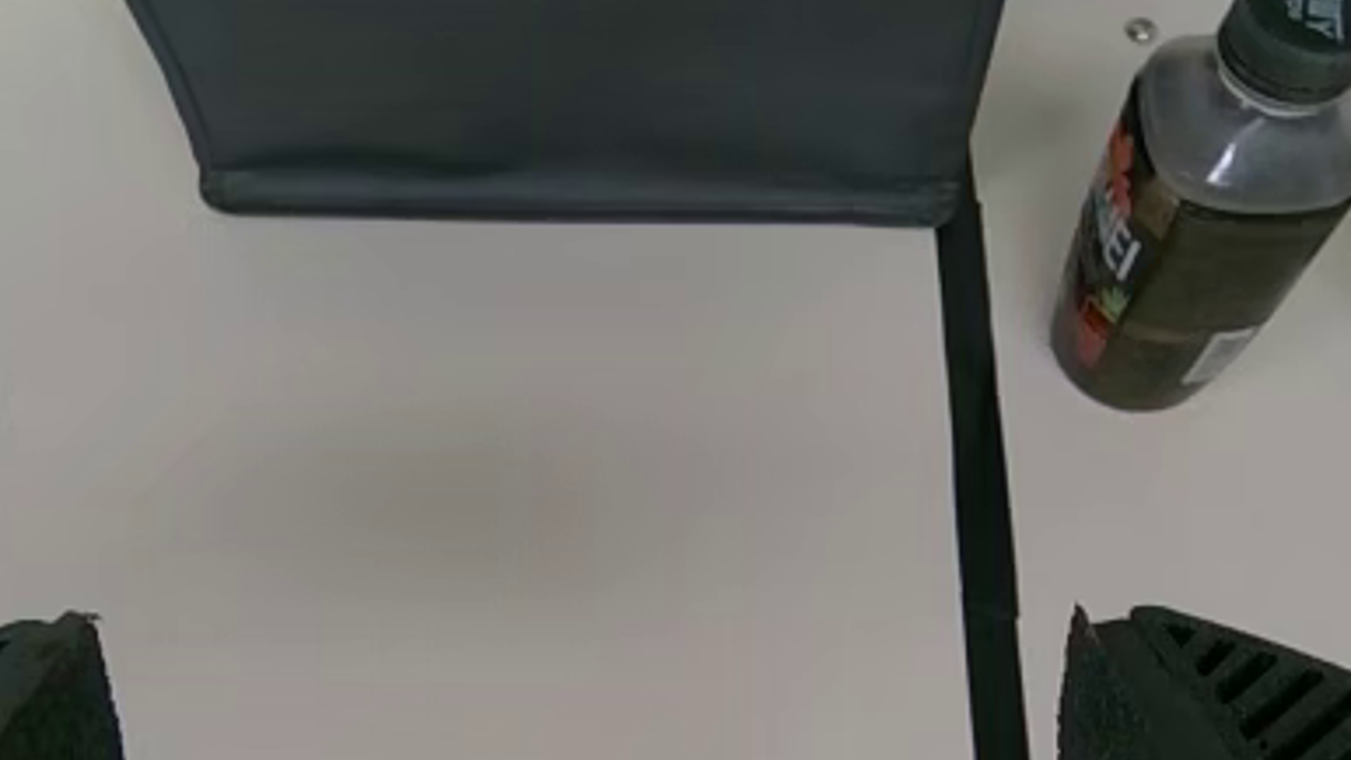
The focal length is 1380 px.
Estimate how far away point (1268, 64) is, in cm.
37.5
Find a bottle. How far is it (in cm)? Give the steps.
Pixel: (1226, 180)
Edge pixels: (1111, 137), (1331, 227)
Size in pixels = sqrt((1331 - 1111)**2 + (227 - 137)**2) = 238 px
Actual size ~ 7.2 cm
Distance from the camera = focal length * actual size / size in pixels = 1380 * 7.2 / 238 = 41.7 cm
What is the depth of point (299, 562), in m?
0.48
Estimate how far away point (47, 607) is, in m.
0.47
